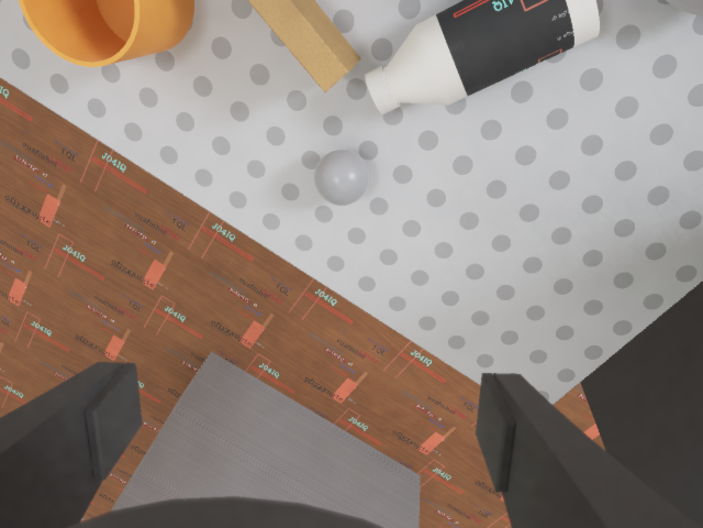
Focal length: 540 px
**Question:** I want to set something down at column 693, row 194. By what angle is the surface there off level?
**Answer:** 0 deg

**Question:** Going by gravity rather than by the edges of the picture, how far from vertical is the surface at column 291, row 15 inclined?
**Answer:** 89 deg

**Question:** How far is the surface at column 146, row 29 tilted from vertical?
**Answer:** 0 deg

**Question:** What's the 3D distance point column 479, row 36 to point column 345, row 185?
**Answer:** 134 mm

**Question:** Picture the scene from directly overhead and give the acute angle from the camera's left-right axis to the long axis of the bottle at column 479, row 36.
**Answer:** 27 deg

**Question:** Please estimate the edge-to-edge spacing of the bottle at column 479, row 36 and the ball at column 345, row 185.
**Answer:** 39 mm

